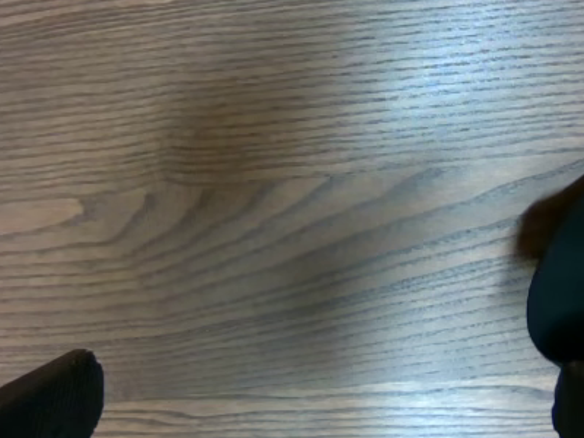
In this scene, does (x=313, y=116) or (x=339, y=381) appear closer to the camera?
(x=313, y=116)

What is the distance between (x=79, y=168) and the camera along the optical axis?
0.253 metres

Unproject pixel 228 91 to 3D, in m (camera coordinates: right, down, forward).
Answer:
(-0.030, -0.062, 0.233)

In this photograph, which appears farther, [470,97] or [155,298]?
[155,298]

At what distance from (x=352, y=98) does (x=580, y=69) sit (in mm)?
107

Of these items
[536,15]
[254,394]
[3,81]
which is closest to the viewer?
[536,15]

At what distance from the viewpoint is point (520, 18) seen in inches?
8.13

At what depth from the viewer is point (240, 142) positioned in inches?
9.38

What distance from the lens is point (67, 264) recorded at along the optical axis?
268 mm

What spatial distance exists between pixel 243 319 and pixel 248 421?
0.065 metres

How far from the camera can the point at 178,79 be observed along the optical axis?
0.234m

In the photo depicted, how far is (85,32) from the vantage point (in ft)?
0.770

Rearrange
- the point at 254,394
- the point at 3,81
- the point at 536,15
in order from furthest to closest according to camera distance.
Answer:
the point at 254,394
the point at 3,81
the point at 536,15

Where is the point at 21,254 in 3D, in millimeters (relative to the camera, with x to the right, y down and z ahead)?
(-146, 19, 270)

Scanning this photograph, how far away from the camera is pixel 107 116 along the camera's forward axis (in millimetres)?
244

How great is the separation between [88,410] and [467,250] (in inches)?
7.61

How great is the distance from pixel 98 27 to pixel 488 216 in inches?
8.34

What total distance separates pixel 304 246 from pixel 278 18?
0.112m

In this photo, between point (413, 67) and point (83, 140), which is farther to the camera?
point (83, 140)

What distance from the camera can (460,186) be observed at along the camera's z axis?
22.9cm

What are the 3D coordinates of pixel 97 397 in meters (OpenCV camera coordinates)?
(-0.039, 0.036, 0.099)

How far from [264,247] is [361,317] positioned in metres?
0.064

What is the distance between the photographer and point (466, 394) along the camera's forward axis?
0.258m
